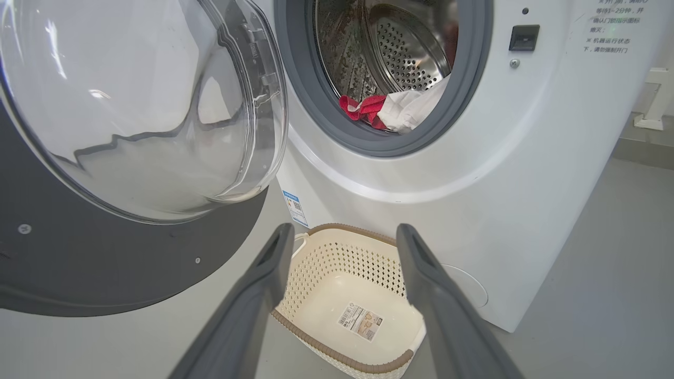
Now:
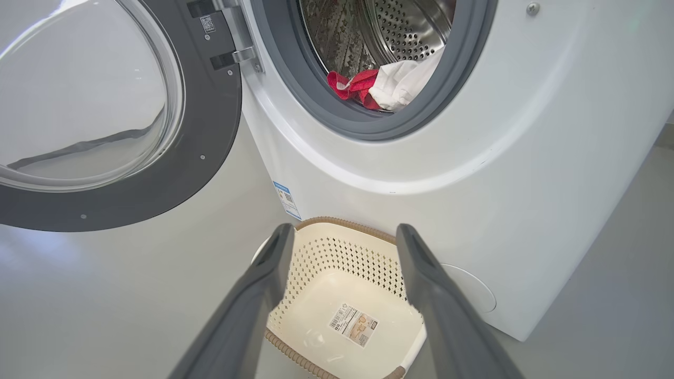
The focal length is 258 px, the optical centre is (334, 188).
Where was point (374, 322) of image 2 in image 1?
[379, 319]
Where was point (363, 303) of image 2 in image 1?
[368, 302]
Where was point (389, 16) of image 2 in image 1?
[390, 43]
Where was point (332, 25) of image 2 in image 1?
[339, 51]
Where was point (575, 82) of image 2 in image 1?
[545, 119]
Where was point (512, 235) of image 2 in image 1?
[500, 237]
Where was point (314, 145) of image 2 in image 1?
[326, 158]
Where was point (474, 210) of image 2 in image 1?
[468, 216]
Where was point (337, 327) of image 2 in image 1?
[345, 324]
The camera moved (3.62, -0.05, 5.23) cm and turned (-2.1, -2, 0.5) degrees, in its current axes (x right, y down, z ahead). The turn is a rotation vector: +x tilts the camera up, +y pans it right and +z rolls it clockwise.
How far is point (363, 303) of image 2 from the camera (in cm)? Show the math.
Same point in image 1: (368, 302)
Lens distortion: small
Without the rotation = (368, 302) rotated by (2.1, 2, -0.5) degrees = (378, 291)
Disparity in x = 378 - 363 = 15 px
Pixels from centre = 378 - 334 = 44 px
Depth = (focal length × move right - pixels from centre × move ahead) / disparity = (258 × 3.62 - 44 × 5.23) / 15 = (933.96 - 230.12) / 15 = 703.84 / 15 = 46.9 cm
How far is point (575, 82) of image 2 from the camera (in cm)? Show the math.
Same point in image 1: (545, 119)
Lens distortion: too large to triangulate
Estimated depth ≈ 17.1 cm
